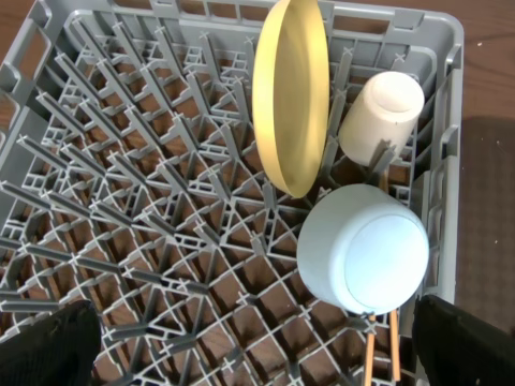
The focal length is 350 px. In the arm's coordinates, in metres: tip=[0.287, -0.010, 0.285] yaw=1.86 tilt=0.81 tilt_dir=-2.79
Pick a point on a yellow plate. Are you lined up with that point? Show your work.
Yellow plate: at (290, 98)
Where the gripper would land if it went straight down: (265, 319)
Error right in the image ~ 0.027 m
Error up in the image ~ 0.213 m
Image right, in the arm's axes = (cos(yaw), sin(yaw)) = (cos(1.86), sin(1.86)) = (-0.285, 0.958)
Image up, in the arm's axes = (-sin(yaw), cos(yaw)) = (-0.958, -0.285)
Move = error right * image right + error up * image up = 0.027 * (-0.285, 0.958) + 0.213 * (-0.958, -0.285) = (-0.212, -0.035) m
Target = tip + move = (0.287, -0.010) + (-0.212, -0.035) = (0.075, -0.045) m
Length of the move = sqrt((-0.212)**2 + (-0.035)**2) = 0.215 m
Lined up (within 0.02 m)? 0.215 >= 0.02, so no
